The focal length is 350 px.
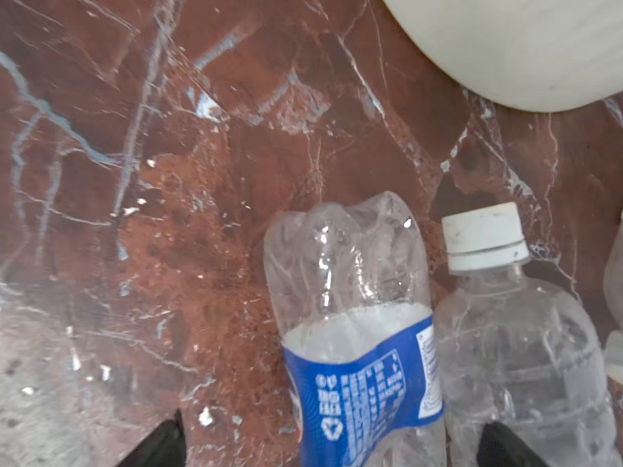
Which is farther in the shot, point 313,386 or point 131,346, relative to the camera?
point 131,346

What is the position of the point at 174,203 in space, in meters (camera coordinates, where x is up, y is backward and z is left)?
(0.012, -0.150, 0.057)

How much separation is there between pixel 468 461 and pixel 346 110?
6.05 inches

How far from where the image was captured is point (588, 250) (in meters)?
0.199

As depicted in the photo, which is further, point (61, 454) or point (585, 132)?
point (585, 132)

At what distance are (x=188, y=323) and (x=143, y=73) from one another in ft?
0.330

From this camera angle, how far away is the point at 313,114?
0.167 m

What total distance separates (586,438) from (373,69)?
171mm

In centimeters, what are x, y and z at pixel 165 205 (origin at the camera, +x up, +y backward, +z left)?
(1.1, -15.0, 6.1)

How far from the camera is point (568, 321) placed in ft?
0.409

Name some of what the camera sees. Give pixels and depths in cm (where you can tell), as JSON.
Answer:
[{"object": "clear white-capped bottle", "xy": [526, 355]}, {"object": "blue-labelled bottle", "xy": [360, 355], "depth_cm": 11.0}]

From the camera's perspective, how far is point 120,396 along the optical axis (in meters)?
0.140

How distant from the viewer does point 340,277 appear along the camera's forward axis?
0.368 feet

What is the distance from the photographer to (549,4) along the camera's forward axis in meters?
0.126

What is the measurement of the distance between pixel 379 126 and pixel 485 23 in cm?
5.9

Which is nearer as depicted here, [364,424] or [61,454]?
[364,424]

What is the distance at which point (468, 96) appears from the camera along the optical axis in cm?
18.8

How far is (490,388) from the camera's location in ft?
0.413
